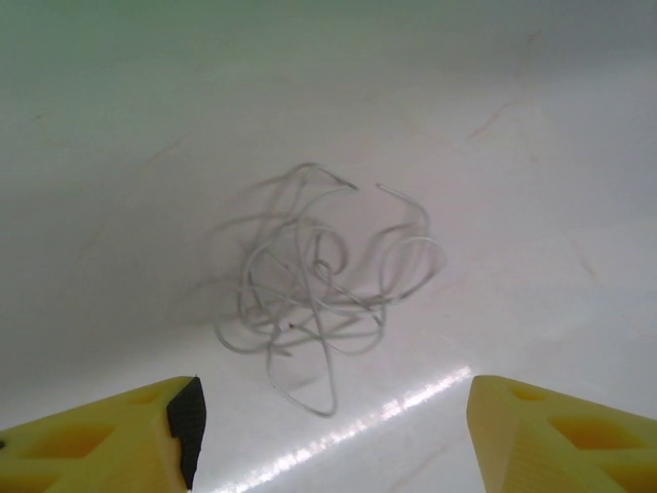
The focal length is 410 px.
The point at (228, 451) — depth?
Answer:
approximately 17.4 cm
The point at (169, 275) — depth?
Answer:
approximately 17.4 cm
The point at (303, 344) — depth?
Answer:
approximately 18.7 cm
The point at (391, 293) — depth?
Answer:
approximately 20.1 cm
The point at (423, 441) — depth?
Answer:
approximately 19.9 cm
